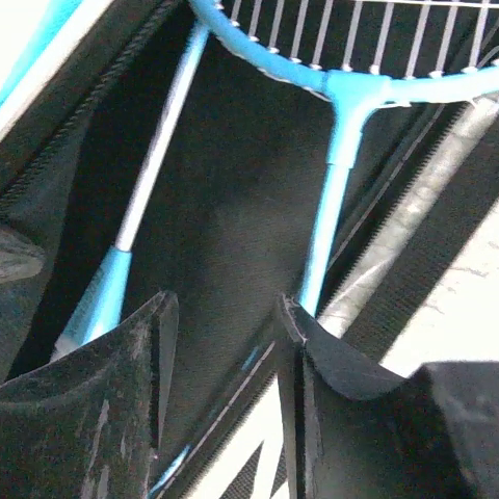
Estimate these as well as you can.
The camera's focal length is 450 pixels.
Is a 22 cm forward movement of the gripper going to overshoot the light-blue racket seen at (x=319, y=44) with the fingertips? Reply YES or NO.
YES.
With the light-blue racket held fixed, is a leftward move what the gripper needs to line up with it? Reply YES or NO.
NO.
